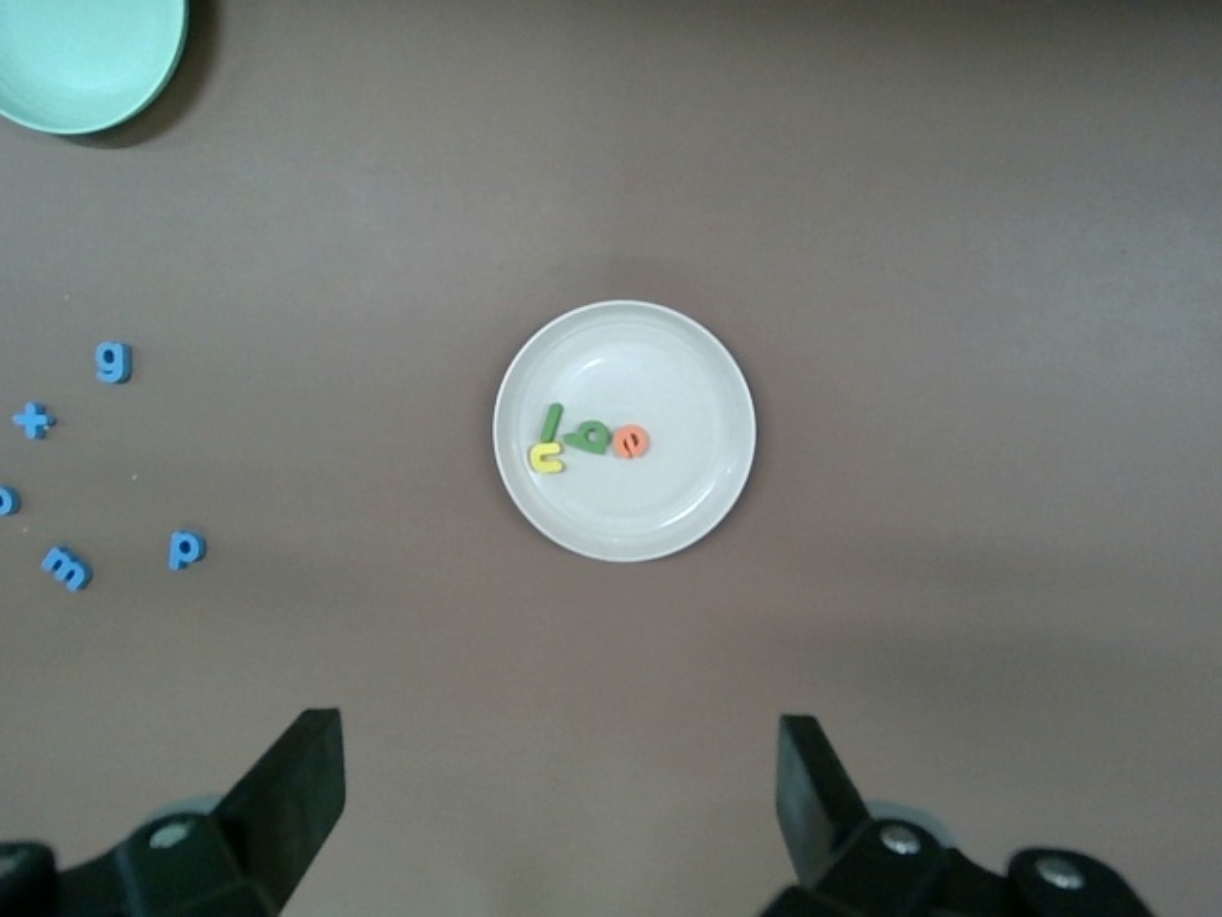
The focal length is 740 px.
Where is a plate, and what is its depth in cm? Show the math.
Location: (642, 383)
Endpoints: (493, 430), (755, 430)
Span in the image = 755 − 493 = 262 px
Physical span ≈ 19.9 cm
Depth = focal length × physical span ÷ span in the image = 740 × 19.9 ÷ 262 = 56.2 cm
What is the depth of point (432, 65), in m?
0.557
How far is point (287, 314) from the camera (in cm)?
59.2
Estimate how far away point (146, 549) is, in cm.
63.2
